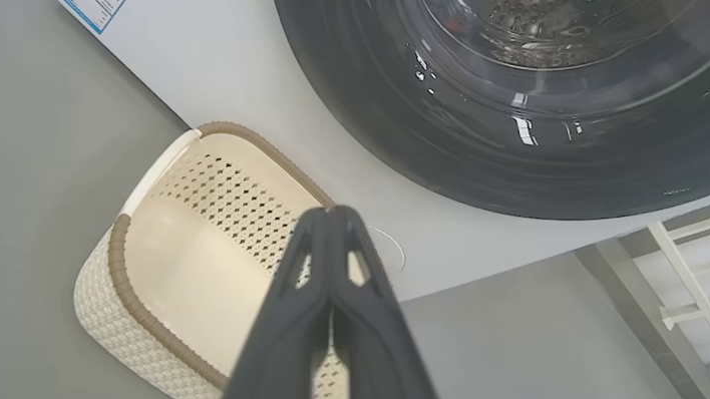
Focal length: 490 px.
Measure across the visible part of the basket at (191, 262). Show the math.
Real size ≈ 22.5 cm
Edge pixels: (131, 369), (261, 139)
Size in the image = √((261 - 131)² + (369 - 139)²) = 264 px
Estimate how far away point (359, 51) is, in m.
0.42
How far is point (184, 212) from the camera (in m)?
0.54
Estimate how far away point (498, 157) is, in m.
0.44
